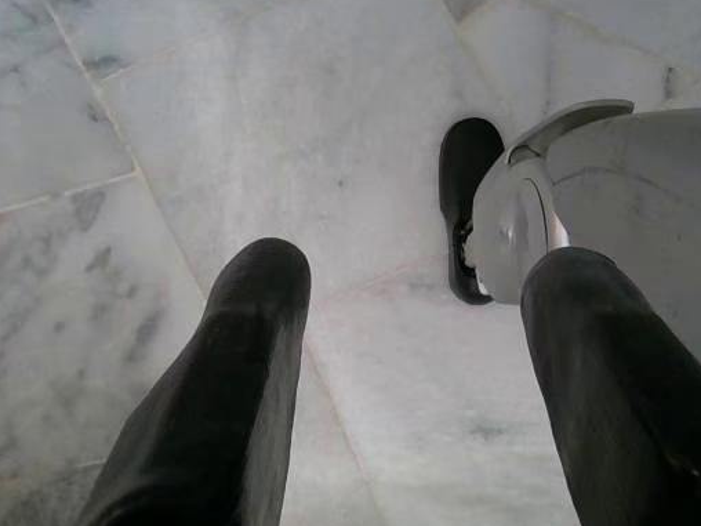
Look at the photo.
### What's the z-distance of point (153, 396) from the camera, in cm?
Roughly 6.8 cm

### What's the z-distance of the white marble floor near (304, 104) from the camera, in cm?
Roughly 60.0 cm

### What's the z-distance of point (32, 279) from the camera, in cm?
Roughly 65.8 cm

### What's the z-distance of point (542, 26) from the camera, in cm?
Roughly 56.5 cm

### What's the z-distance of point (445, 412) from the camera, in cm?
Roughly 64.2 cm

### What's the z-distance of point (174, 130) from the camera, in cm?
Roughly 61.5 cm

